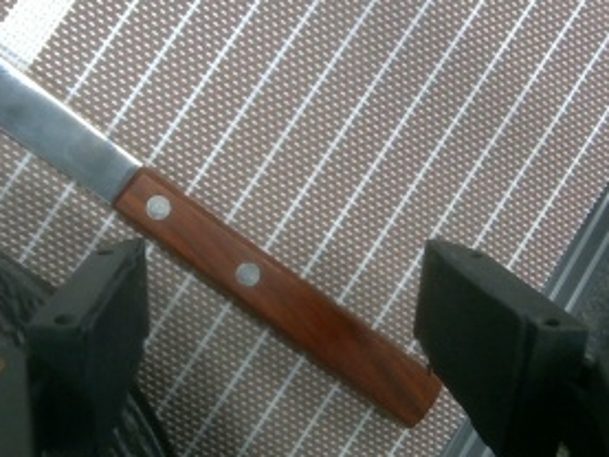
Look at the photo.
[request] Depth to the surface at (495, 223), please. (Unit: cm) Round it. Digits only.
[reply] 15
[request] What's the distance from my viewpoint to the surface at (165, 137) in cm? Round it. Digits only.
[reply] 12
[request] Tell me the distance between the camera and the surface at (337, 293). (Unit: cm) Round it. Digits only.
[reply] 14
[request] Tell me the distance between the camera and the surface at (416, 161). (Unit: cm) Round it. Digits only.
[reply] 14
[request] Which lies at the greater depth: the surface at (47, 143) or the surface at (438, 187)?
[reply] surface at (438, 187)
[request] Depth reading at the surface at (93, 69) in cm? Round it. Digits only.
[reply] 12
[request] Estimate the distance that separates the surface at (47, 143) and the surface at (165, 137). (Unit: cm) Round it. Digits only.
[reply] 3
